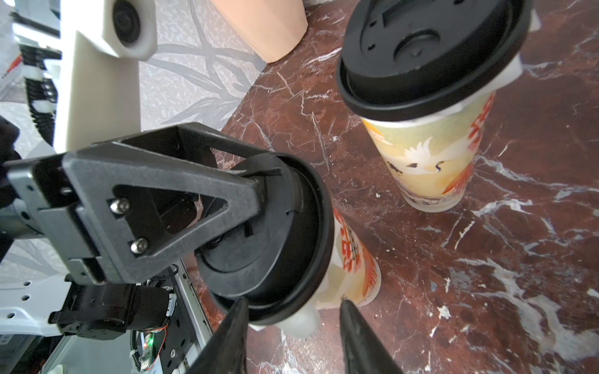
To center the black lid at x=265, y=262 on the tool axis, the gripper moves 1.3 centimetres left and 1.9 centimetres up.
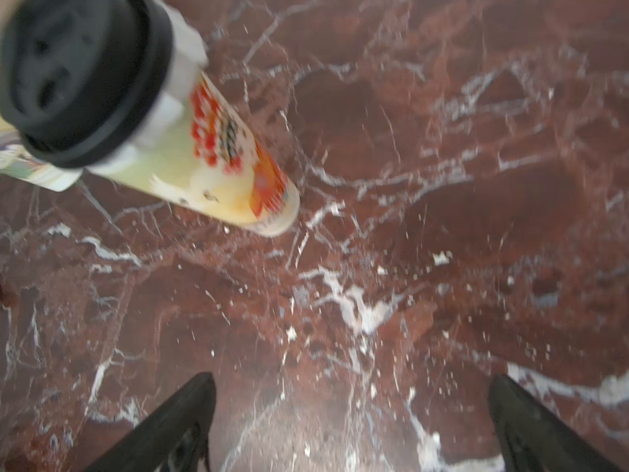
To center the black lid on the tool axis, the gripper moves 11.2 centimetres left and 10.1 centimetres up.
